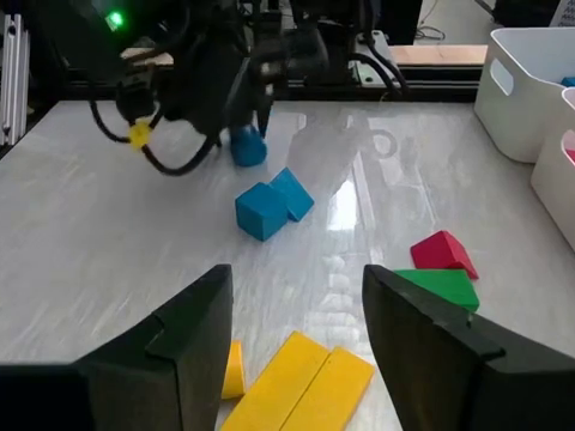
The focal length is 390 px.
The surface at [498, 301] lies at roughly 27.0 centimeters from the camera.
The surface at [170, 325] has a depth from the camera of 6.7 centimeters.
The actual distance between the surface at [170, 325] and the surface at [182, 252] is close to 24.2 centimeters.
The camera is separated from the surface at [411, 340] by 8.1 centimeters.
Depth-wise, of the surface at [182, 252] and the surface at [250, 321], the nearer is the surface at [250, 321].
